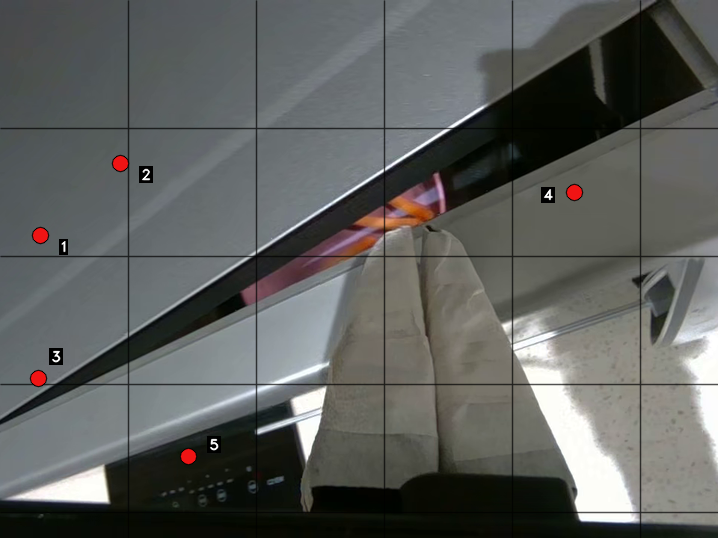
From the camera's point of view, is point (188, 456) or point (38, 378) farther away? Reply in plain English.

Measured from the camera, the farther of point (38, 378) and point (188, 456) is point (188, 456).

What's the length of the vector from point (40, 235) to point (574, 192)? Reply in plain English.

Point (40, 235) and point (574, 192) are 21.5 cm apart.

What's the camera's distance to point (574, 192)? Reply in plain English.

Measured from the camera, point (574, 192) is 11.1 cm away.

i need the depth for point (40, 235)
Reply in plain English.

The range from the camera to point (40, 235) is 21.2 cm.

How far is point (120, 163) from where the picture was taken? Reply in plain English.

Along the camera's viewing axis, point (120, 163) is 19.2 cm out.

